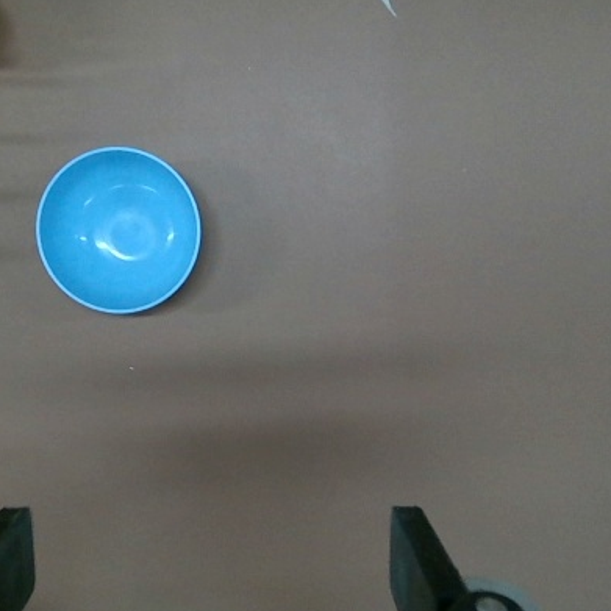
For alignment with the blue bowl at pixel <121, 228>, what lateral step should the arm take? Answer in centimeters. 10.6cm to the left
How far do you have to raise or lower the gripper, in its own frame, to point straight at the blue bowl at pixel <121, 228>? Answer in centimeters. 8.4cm up
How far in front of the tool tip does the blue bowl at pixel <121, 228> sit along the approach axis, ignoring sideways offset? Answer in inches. 15.0in
